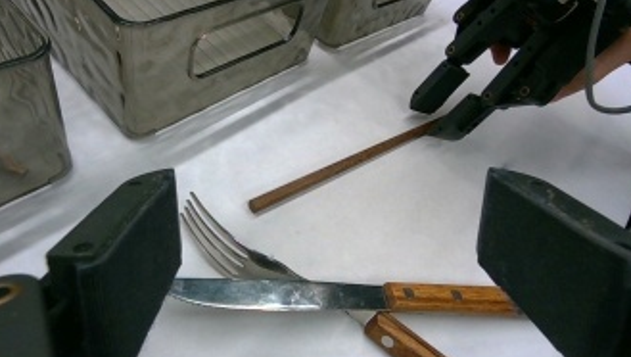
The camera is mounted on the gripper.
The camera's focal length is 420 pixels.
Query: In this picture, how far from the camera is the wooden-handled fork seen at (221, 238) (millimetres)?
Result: 192 mm
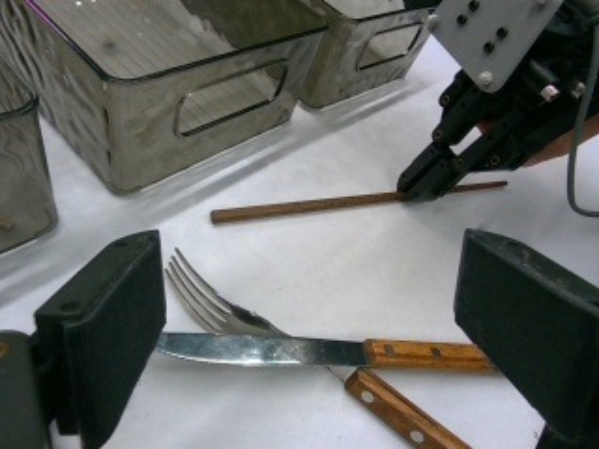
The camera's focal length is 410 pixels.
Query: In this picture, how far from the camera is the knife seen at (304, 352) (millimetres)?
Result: 182 mm
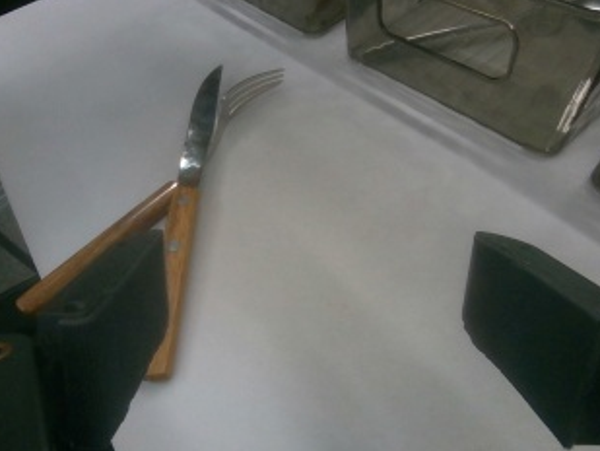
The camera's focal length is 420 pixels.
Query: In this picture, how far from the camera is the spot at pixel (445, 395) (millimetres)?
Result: 164 mm
